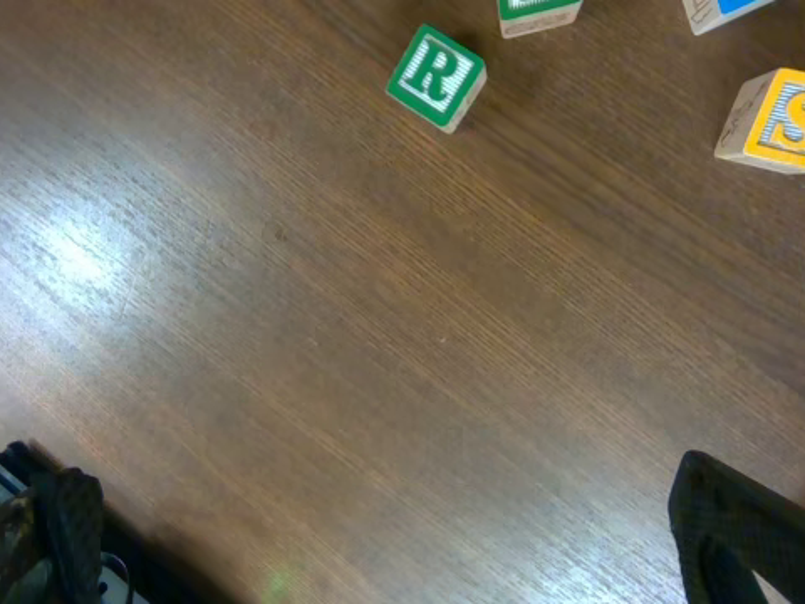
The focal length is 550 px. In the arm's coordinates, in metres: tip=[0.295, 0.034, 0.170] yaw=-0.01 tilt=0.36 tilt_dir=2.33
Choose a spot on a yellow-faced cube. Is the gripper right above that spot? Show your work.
Yellow-faced cube: pixel (795, 114)
Where the gripper would land: (459, 301)
Offset right in the picture ≈ 0.117 m
Offset up in the picture ≈ 0.080 m
Picture right, in the arm's axes = (cos(yaw), sin(yaw)) = (cos(-0.01), sin(-0.01)) = (1.000, -0.010)
Picture up, in the arm's axes = (-sin(yaw), cos(yaw)) = (0.010, 1.000)
Move = offset right × picture right + offset up × picture up = 0.117 × (1.000, -0.010) + 0.080 × (0.010, 1.000) = (0.118, 0.079) m
Goal = tip + move = (0.295, 0.034) + (0.118, 0.079) = (0.413, 0.113) m
Length of the move = √(0.118² + 0.079²) = 0.142 m
Lined up (within 0.02 m)? 0.142 ≥ 0.02, so no
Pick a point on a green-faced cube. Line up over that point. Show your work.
Green-faced cube: pixel (441, 74)
Where the gripper would land: (459, 301)
Offset right in the picture ≈ -0.008 m
Offset up in the picture ≈ 0.098 m
Picture right, in the arm's axes = (cos(yaw), sin(yaw)) = (cos(-0.01), sin(-0.01)) = (1.000, -0.010)
Picture up, in the arm's axes = (-sin(yaw), cos(yaw)) = (0.010, 1.000)
Move = offset right × picture right + offset up × picture up = -0.008 × (1.000, -0.010) + 0.098 × (0.010, 1.000) = (-0.007, 0.098) m
Goal = tip + move = (0.295, 0.034) + (-0.007, 0.098) = (0.288, 0.132) m
Length of the move = √((-0.007)² + 0.098²) = 0.098 m
Lined up to begin with (within 0.02 m)? 0.098 ≥ 0.02, so no
